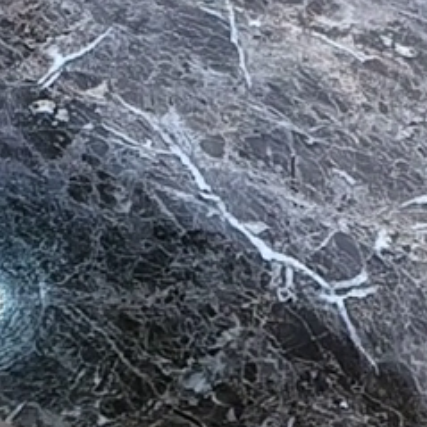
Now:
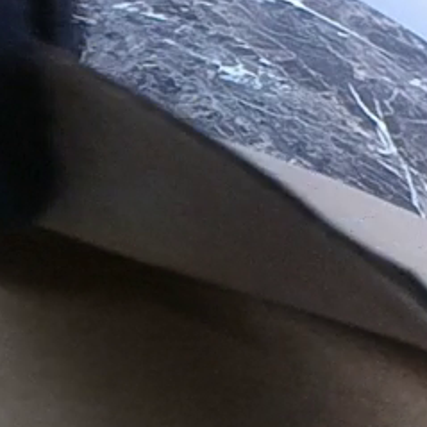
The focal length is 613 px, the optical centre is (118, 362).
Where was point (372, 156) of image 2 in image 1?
[194, 4]
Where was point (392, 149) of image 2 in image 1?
out of view
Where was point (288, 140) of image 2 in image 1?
[109, 10]
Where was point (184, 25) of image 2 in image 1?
out of view
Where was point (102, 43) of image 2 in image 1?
out of view
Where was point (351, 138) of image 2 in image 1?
out of view
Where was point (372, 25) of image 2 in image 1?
out of view
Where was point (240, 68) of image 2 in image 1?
out of view
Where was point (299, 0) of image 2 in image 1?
out of view
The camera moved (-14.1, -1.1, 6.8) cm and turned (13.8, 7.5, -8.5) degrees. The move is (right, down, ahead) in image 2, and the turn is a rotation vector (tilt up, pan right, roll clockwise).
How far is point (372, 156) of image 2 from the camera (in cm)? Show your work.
In image 1: (194, 4)
Lens distortion: too large to triangulate
Depth ≈ 37.3 cm
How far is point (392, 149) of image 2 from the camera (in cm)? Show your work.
In image 1: out of view, so can't triangulate
Depth ≈ 38.0 cm
